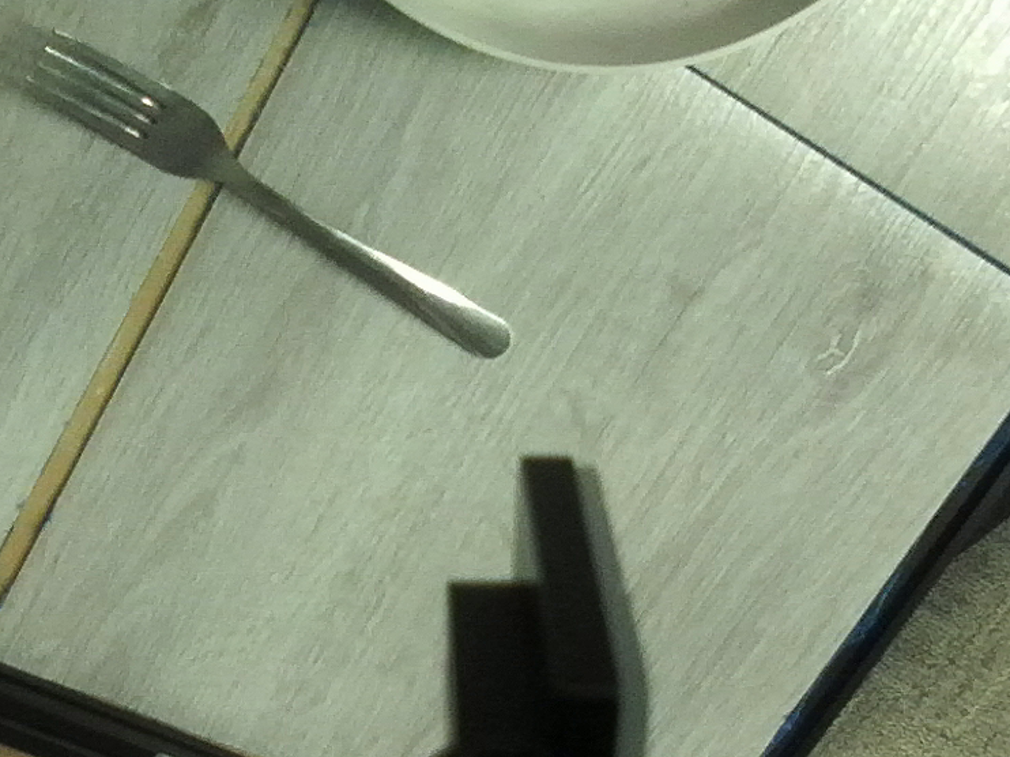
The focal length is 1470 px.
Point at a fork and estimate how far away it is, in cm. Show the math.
Location: (131, 110)
Opposite edges: (35, 54), (510, 331)
Span in pixels = √((510 - 35)² + (331 - 54)²) = 550 px
True span ≈ 17.8 cm
Distance from the camera = focal length × true span / span in pixels = 1470 × 17.8 / 550 = 47.6 cm
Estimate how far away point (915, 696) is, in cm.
157.6
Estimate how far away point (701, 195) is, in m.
0.504
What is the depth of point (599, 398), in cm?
52.9
